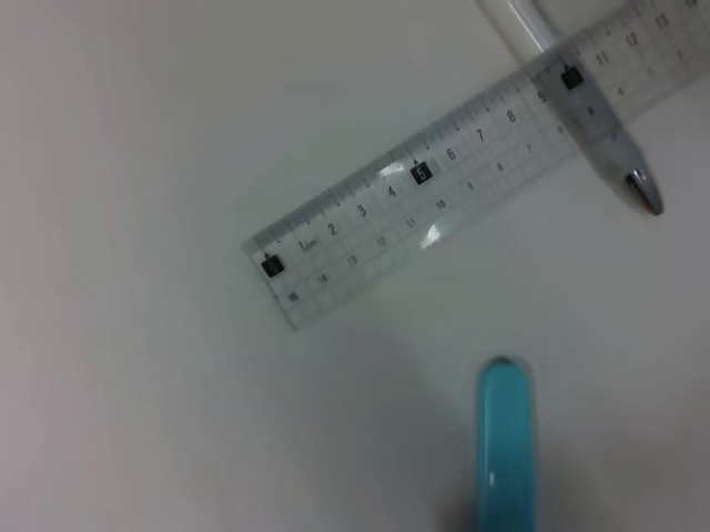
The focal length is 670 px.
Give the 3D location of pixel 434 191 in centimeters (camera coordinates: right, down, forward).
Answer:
(2.0, -2.2, 19.2)

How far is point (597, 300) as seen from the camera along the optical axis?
7.93 inches

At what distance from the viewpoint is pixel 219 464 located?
188 millimetres

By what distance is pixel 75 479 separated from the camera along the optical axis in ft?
0.60

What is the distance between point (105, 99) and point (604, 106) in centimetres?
13.8

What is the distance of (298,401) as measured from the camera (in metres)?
0.19

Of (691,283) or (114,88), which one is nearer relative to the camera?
(114,88)

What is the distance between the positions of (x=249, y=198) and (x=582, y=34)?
0.10 m

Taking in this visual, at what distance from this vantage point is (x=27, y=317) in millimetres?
181

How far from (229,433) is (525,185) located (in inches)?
4.34

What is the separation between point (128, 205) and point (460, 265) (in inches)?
3.73

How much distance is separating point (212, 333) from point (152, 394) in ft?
0.07

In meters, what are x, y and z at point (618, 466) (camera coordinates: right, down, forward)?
(0.077, 0.059, 0.203)

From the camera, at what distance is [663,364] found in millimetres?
205

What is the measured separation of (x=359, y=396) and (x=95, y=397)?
72mm

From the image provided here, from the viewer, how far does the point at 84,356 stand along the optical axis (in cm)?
18.3

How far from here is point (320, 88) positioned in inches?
7.47

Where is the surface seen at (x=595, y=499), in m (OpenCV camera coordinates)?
(0.069, 0.069, 0.202)

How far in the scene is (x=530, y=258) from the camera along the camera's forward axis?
0.20 meters

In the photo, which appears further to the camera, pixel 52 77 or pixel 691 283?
pixel 691 283
